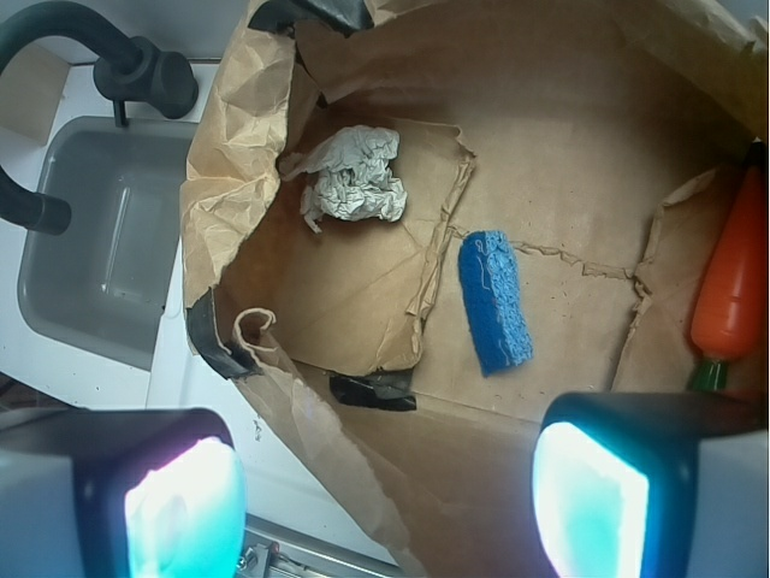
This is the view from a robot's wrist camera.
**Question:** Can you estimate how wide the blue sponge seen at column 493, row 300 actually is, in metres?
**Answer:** Around 0.030 metres across.

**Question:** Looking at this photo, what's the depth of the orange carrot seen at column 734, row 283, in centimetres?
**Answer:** Maybe 17.0 centimetres.

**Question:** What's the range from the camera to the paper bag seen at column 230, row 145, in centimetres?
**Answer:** It's about 13.5 centimetres away.

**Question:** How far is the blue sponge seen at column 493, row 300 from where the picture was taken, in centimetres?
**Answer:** The depth is 19.0 centimetres.

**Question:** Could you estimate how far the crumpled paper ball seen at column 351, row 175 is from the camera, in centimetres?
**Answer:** Estimated at 20.8 centimetres.

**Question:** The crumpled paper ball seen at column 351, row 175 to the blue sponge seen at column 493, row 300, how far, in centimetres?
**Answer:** 9.7 centimetres

